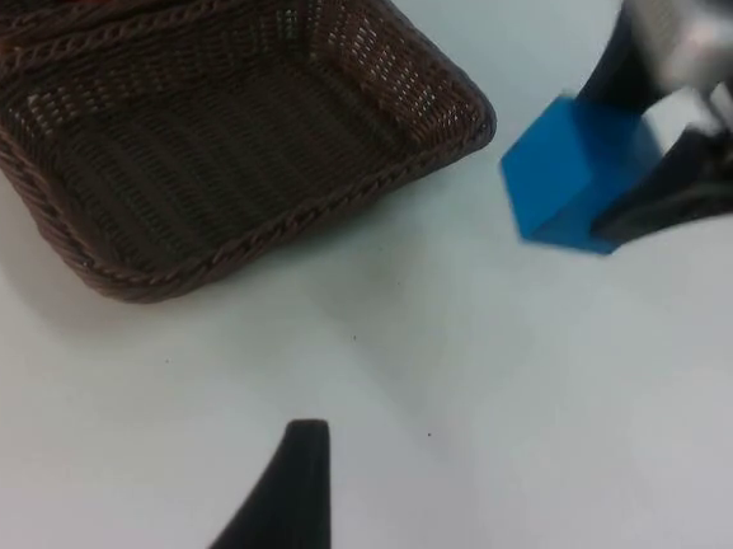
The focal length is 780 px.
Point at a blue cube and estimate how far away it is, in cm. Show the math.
Position in the image: (585, 154)
Edge pixels: (562, 245), (594, 105)
Size in the image = sqrt((594 - 562)**2 + (245 - 105)**2) = 144 px
Actual size ~ 6.2 cm
Depth = focal length * actual size / size in the image = 780 * 6.2 / 144 = 33.6 cm
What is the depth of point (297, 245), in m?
0.501
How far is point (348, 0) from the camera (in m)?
0.566
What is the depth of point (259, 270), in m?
0.485
